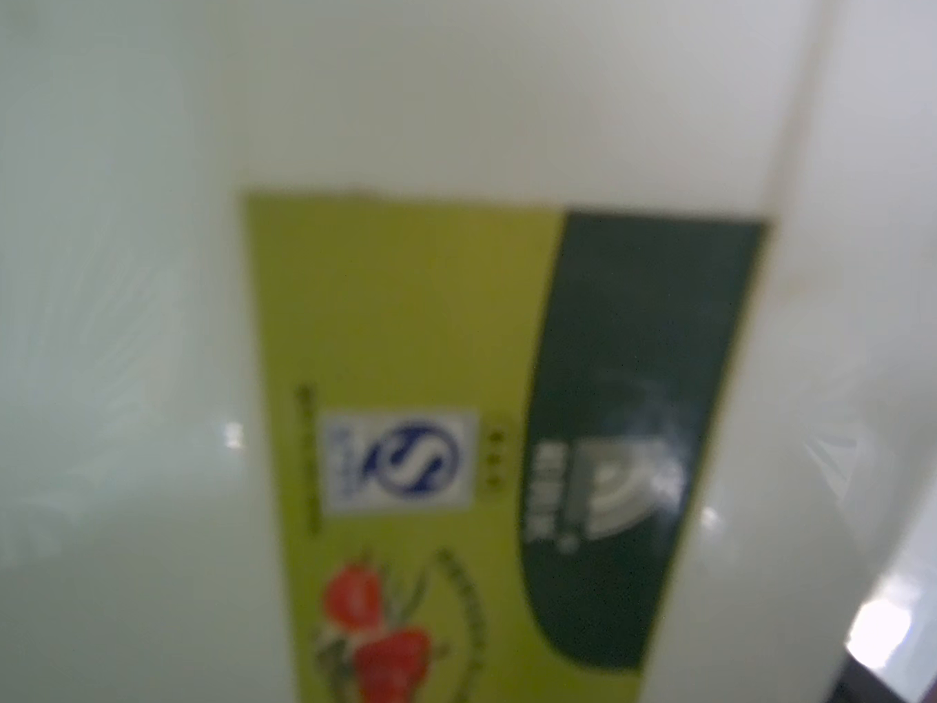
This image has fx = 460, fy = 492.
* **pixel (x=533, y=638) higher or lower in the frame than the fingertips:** lower
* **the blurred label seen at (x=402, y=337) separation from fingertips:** 7.8 centimetres
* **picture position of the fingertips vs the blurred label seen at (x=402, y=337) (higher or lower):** lower
